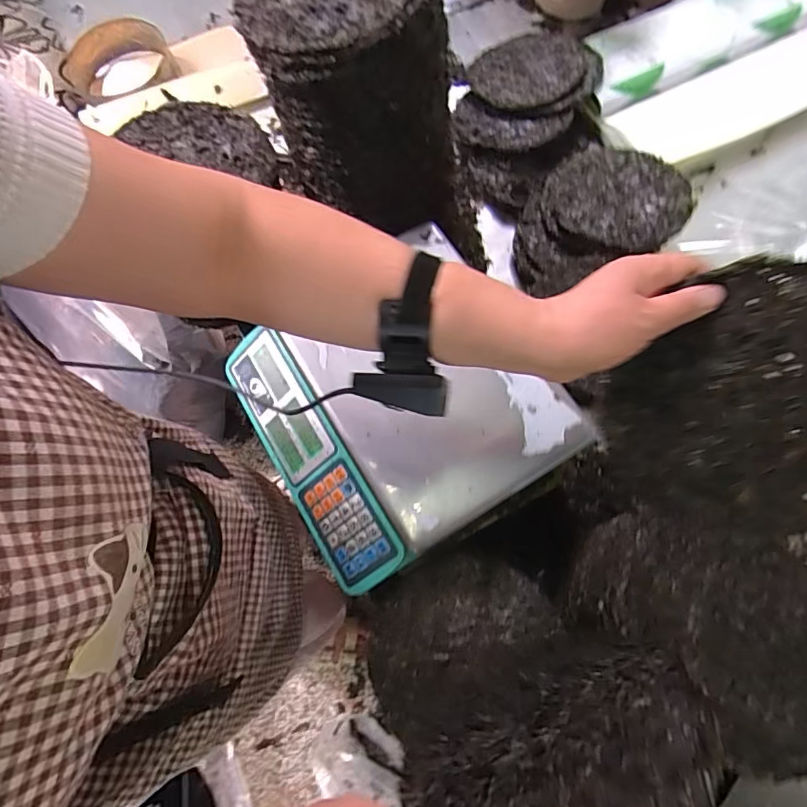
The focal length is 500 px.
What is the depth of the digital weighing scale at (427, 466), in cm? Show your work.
Edges: (326, 564), (574, 402)
Actual size ≈ 33.8 cm
Size in the image = √((574 - 326)² + (564 - 402)²) = 296 px
Distance = focal length × actual size / size in the image = 500 × 33.8 / 296 = 57.1 cm
